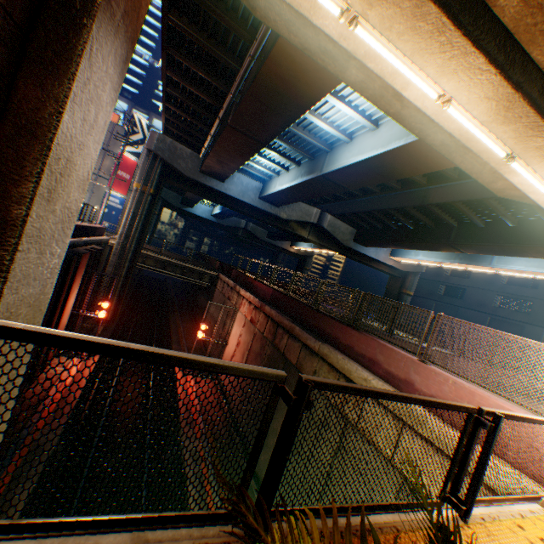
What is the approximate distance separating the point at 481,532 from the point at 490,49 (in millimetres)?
6591

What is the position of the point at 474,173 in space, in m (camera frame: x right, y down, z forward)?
(6.39, -3.09, 8.57)

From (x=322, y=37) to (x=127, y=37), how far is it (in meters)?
4.15

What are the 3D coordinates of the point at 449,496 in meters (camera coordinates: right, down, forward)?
(1.96, 2.49, 3.01)

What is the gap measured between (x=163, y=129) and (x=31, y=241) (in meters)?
21.0

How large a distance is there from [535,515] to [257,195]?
2358 centimetres

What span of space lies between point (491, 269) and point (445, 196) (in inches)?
394

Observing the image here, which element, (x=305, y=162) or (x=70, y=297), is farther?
(x=305, y=162)

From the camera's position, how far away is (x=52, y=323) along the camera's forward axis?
38.9ft

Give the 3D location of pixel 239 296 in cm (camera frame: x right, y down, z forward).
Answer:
(-231, 171, 1922)

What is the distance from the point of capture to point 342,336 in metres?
9.07

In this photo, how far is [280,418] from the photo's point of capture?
34.6ft

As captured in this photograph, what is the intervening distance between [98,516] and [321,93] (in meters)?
10.3

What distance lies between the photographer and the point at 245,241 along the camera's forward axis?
6825 centimetres

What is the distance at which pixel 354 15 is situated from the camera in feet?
14.4

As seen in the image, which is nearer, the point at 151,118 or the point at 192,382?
the point at 192,382

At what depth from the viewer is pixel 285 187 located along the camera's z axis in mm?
19156

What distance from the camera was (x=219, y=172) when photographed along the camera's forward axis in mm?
20891

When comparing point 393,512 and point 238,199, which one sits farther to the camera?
point 238,199

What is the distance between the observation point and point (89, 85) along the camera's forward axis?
111 inches

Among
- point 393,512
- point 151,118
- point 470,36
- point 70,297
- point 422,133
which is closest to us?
point 393,512

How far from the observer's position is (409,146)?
384 inches

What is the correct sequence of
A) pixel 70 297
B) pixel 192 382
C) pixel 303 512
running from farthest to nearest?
pixel 192 382, pixel 70 297, pixel 303 512
